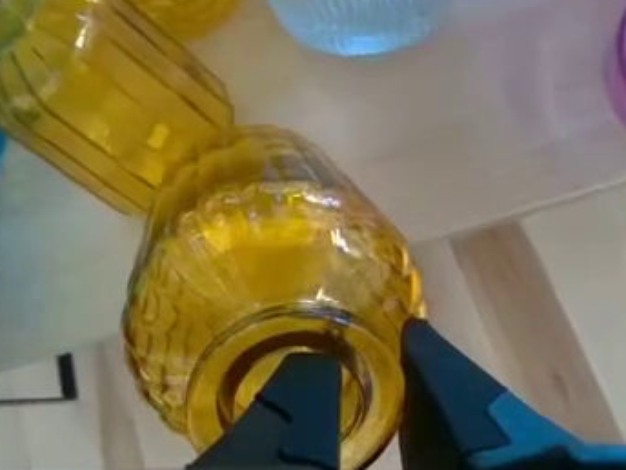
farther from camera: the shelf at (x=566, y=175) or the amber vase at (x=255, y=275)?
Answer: The shelf is farther.
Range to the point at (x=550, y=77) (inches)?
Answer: Looks like 8.5 in.
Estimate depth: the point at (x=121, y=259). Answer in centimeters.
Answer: It's about 24.3 cm away.
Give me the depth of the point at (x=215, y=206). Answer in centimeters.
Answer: Its depth is about 11.4 cm.
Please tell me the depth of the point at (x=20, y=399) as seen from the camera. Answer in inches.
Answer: About 15.7 in.
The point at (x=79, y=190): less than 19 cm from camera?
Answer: No
